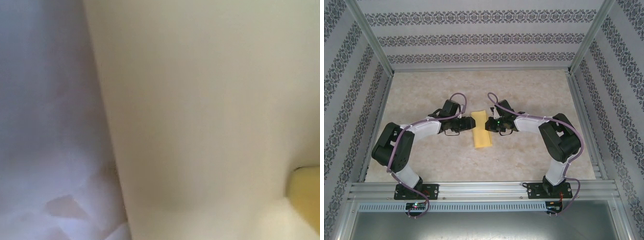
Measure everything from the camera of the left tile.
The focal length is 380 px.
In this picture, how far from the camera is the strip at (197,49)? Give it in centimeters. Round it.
12 centimeters.
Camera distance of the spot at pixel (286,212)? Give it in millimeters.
154 millimeters.
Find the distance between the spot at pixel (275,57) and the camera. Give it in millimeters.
135 millimeters.
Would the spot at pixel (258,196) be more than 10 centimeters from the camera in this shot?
Yes.
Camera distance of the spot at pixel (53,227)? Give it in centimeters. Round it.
12 centimeters.
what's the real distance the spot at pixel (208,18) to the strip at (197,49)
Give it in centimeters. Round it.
1 centimeter.
